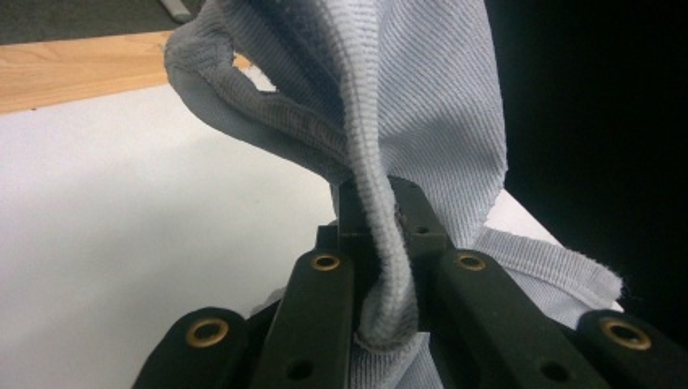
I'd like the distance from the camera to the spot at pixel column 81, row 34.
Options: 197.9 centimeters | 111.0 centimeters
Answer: 111.0 centimeters
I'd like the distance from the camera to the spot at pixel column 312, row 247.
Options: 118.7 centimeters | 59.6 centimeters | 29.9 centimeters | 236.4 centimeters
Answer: 29.9 centimeters
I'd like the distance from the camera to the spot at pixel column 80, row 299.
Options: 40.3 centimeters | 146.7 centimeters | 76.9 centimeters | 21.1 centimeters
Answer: 21.1 centimeters
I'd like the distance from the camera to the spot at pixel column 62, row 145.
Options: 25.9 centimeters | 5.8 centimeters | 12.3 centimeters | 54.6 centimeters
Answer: 25.9 centimeters
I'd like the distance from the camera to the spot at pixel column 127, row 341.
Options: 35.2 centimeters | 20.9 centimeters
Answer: 20.9 centimeters
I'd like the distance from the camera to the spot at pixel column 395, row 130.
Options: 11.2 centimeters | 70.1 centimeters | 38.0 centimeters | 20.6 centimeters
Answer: 11.2 centimeters
